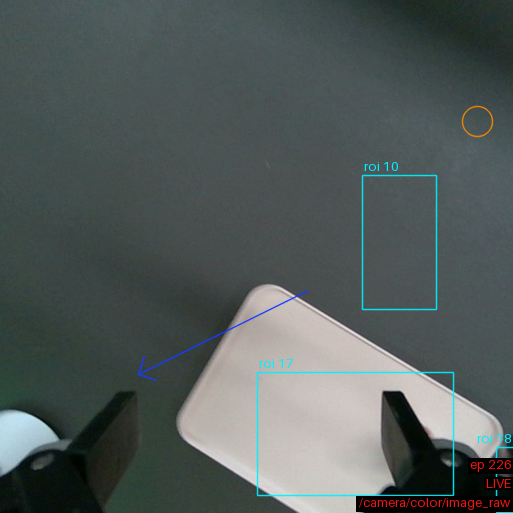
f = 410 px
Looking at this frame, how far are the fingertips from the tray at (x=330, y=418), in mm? 442 mm
